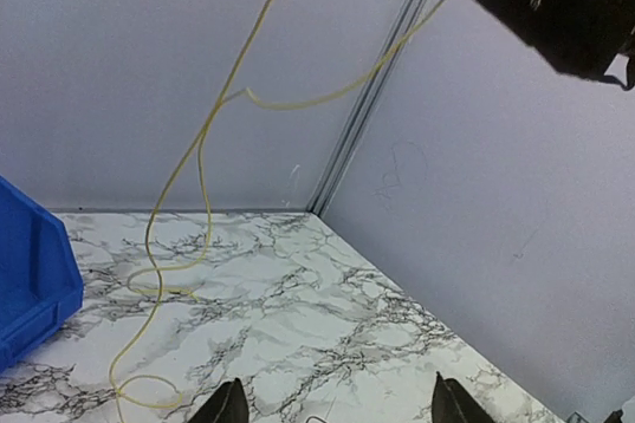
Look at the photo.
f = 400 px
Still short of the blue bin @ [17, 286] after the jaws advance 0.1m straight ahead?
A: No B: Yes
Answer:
B
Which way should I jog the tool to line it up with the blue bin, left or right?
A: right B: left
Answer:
B
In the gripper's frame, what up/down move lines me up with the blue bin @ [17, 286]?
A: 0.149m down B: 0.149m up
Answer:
A
